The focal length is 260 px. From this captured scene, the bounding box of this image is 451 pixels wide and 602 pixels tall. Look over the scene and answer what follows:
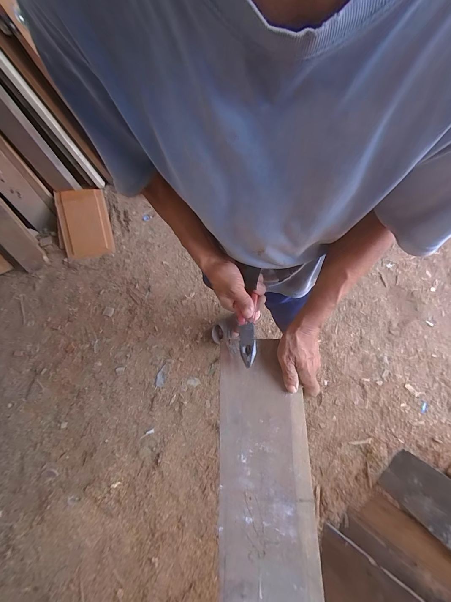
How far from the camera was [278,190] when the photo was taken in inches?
11.19

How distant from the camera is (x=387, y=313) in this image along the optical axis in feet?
4.363

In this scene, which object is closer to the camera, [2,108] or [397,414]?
[397,414]

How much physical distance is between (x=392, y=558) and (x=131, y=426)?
104.2 cm

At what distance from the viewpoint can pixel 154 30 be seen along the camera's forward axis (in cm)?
17.9

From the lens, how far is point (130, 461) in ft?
3.614

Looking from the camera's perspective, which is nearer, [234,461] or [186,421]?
[234,461]

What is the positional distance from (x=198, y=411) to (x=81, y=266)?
1.042 m

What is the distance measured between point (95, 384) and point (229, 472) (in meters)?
1.037

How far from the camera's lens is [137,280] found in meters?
1.453

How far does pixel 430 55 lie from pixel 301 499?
1.718 feet

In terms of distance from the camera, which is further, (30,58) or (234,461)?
(30,58)

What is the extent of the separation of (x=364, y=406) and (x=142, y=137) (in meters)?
1.292

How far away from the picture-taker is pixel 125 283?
1.447 metres

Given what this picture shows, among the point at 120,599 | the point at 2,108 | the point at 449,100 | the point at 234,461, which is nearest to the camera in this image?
the point at 449,100

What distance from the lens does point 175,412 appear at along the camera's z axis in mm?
1185

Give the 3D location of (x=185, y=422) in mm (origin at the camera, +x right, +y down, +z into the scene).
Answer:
(-181, 551, 1168)

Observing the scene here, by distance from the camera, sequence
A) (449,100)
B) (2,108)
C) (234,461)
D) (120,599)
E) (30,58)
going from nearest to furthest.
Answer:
(449,100)
(234,461)
(120,599)
(30,58)
(2,108)

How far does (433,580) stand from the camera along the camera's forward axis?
0.744 meters

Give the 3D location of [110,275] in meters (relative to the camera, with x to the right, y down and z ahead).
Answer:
(-0.656, -0.147, 1.466)

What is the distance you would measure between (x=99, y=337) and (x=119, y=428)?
45.5 cm

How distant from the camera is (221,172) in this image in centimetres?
27.8

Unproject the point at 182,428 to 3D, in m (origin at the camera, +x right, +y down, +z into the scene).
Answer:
(-0.194, 0.574, 1.160)
